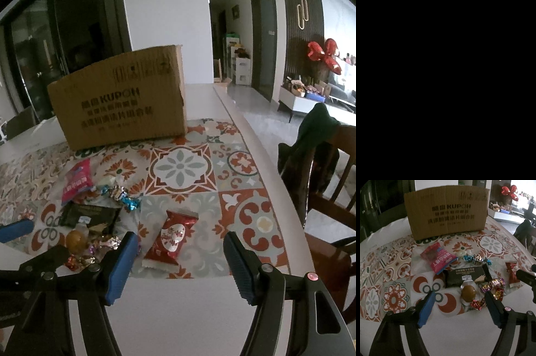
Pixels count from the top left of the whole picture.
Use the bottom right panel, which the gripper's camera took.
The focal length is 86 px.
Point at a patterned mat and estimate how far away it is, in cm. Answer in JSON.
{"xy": [391, 272], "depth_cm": 16.7}
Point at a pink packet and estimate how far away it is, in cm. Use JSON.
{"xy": [438, 258], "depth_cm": 17.0}
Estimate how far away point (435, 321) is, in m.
0.119
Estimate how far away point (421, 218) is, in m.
0.174
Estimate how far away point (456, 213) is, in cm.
19.2
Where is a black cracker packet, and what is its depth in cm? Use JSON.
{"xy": [464, 276], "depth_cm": 15.9}
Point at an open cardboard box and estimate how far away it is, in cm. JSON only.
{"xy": [446, 212], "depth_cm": 18.4}
